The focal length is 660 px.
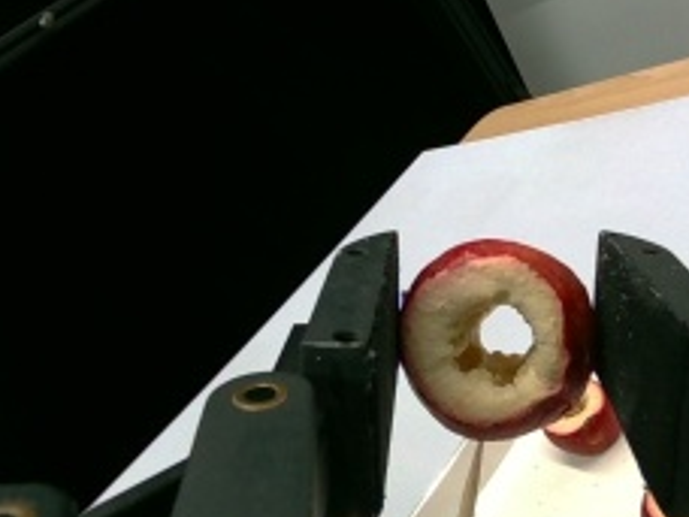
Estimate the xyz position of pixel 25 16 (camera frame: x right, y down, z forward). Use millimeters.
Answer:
(-457, -353, 1021)

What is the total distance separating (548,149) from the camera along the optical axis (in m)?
0.48

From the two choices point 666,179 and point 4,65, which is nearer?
point 666,179

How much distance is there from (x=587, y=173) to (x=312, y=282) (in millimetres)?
261

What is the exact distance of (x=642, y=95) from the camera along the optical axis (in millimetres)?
458

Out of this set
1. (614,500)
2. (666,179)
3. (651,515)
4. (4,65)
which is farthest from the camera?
(4,65)

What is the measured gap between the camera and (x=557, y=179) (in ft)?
1.40

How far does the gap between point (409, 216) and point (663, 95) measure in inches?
8.74

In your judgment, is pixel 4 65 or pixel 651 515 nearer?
pixel 651 515

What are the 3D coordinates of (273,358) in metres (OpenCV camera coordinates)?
(-0.051, 0.075, 0.510)

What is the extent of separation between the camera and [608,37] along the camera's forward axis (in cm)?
153.3

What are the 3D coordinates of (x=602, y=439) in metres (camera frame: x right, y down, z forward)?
(0.095, 0.067, 0.230)

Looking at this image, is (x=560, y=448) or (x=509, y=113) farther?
(x=509, y=113)

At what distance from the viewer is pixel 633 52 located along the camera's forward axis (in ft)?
4.95

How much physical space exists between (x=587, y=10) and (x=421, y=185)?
3.956 ft

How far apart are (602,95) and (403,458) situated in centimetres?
34.4

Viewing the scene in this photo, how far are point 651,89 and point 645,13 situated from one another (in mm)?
1174

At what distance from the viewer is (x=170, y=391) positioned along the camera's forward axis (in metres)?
1.14

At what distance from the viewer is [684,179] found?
333 millimetres

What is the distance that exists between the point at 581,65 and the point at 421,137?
0.60 m

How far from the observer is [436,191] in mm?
557

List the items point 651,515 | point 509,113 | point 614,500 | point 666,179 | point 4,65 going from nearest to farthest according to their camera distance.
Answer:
point 651,515
point 614,500
point 666,179
point 509,113
point 4,65

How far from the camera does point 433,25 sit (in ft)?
4.12
